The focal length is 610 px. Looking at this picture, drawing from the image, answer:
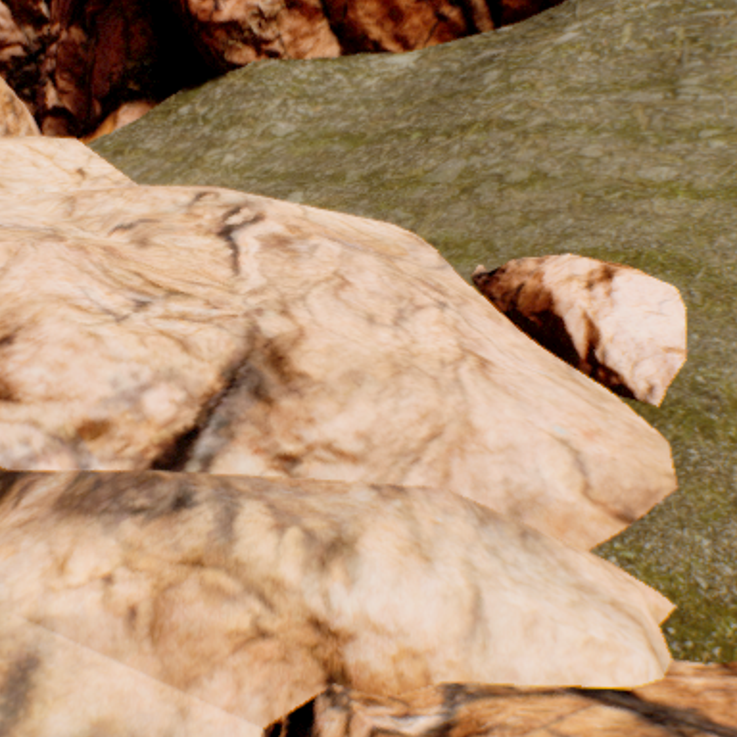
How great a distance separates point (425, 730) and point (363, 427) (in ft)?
12.4

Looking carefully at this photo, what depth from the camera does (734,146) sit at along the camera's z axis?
14.4 meters

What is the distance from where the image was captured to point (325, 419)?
7842 mm

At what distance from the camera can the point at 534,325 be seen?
34.6 feet

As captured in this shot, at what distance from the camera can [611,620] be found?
5.72 metres

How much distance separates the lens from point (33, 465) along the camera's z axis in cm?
690

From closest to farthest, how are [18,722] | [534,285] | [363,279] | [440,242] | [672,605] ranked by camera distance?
[18,722]
[672,605]
[363,279]
[534,285]
[440,242]

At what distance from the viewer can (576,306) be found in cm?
1009

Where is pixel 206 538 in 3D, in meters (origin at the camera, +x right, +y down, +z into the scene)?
(-1.34, 1.35, 5.11)

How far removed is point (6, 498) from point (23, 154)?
1341 cm

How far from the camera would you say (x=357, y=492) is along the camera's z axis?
20.2 ft

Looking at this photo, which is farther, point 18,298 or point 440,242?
point 440,242

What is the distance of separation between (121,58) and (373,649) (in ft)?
120

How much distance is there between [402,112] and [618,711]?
21477 mm

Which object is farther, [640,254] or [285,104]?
[285,104]

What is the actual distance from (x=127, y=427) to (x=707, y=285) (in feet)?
29.8

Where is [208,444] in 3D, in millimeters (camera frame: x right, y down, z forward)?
(-1969, 883, 7458)

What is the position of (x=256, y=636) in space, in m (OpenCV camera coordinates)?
(-0.87, 1.94, 4.84)

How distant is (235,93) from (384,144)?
11.4 m

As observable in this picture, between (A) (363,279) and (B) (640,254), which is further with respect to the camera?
(B) (640,254)

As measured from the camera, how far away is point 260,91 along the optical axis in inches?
1040

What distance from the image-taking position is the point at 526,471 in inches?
302

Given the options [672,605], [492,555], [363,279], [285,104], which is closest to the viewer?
[492,555]
